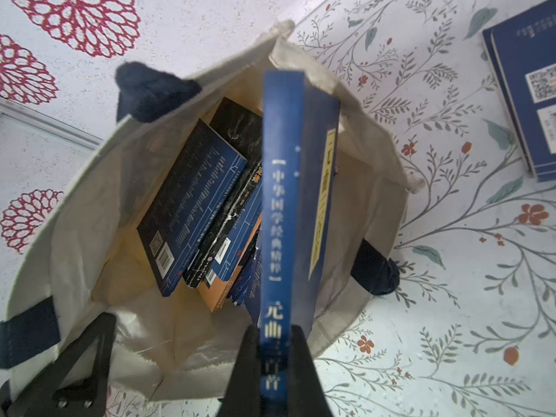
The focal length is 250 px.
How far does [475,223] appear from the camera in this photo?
0.209m

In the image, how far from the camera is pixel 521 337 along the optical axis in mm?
178

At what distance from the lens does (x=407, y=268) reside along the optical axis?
233mm

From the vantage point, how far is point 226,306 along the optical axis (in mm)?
330

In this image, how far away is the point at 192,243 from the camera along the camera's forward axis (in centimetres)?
29.4

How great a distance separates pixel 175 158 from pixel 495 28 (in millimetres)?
386

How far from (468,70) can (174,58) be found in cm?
54.2

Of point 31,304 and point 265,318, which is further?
point 31,304

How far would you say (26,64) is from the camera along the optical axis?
1.739 ft

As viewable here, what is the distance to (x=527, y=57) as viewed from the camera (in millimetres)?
203

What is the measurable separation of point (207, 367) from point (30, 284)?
0.154 m

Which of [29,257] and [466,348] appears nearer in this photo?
[29,257]

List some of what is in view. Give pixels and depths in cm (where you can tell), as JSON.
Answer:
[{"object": "blue book", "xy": [283, 211], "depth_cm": 6.8}, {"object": "navy handle", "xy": [154, 95], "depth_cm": 13.0}, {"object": "canvas bag", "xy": [80, 220]}]

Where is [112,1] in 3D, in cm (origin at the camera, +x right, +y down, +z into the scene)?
(-29.9, -34.8, 43.5)

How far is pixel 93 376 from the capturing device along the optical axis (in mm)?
233

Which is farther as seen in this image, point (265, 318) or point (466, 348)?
point (466, 348)

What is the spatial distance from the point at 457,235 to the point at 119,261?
0.404m

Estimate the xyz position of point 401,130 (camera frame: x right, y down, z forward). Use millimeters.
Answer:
(132, -78, 269)
